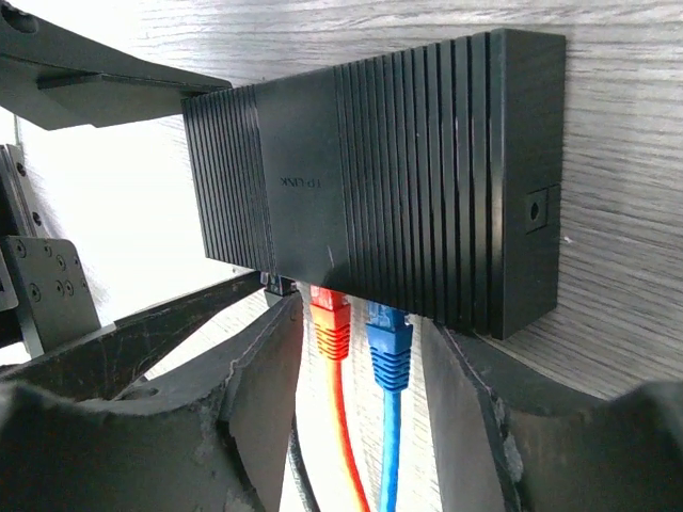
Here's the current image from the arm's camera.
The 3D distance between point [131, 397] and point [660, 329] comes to 11 centimetres.
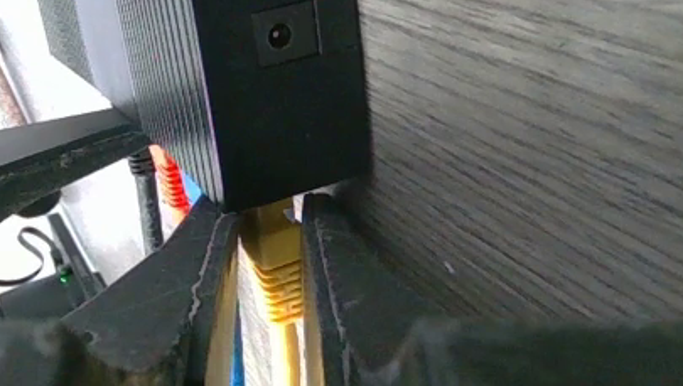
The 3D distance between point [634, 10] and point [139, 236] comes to 31 centimetres.
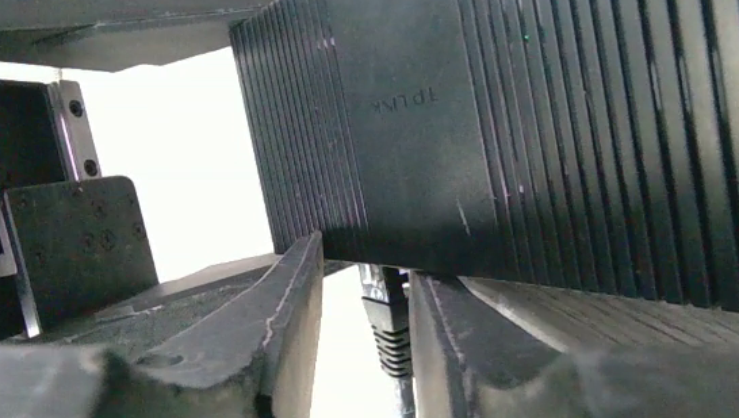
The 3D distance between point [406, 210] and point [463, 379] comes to 5 centimetres.
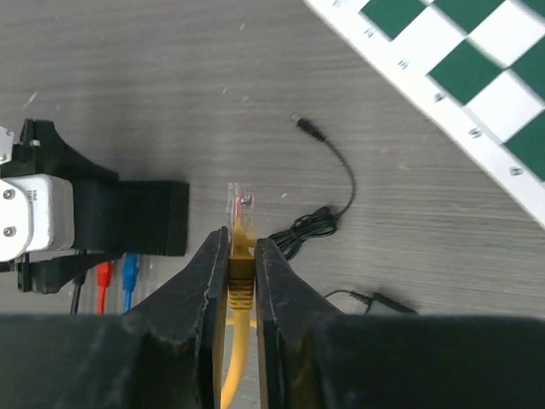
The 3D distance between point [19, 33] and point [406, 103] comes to 42 centimetres.
